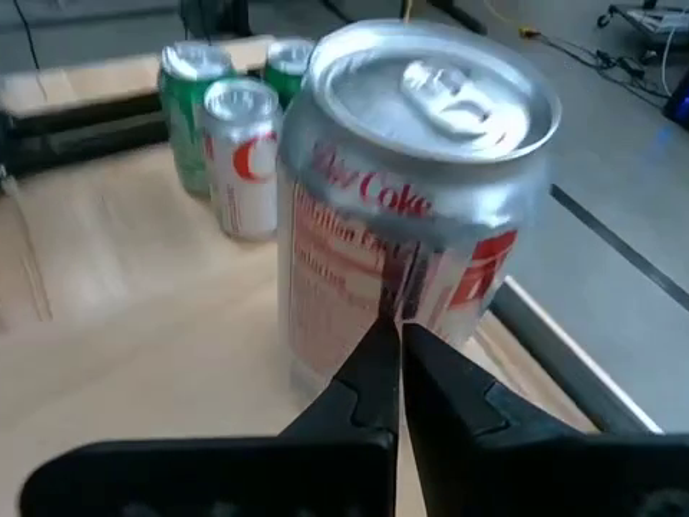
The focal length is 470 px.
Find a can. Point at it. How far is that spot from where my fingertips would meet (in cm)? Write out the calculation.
Where the fingertips would meet: pixel (411, 337), depth ≈ 10.9 cm
Can: pixel (240, 99), depth ≈ 35.1 cm
Ahead = object depth − fingertip depth = 35.1 − 10.9 = 24.2 cm
Right of the fingertips ≈ -10.6 cm
Down from the fingertips ≈ -13.9 cm
Straight-line distance = √(ahead² + right² + down²) = √(24.2² + (-10.6)² + (-13.9)²) = 29.9 cm
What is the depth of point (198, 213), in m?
0.432
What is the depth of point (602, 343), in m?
1.443
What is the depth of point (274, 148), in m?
0.363
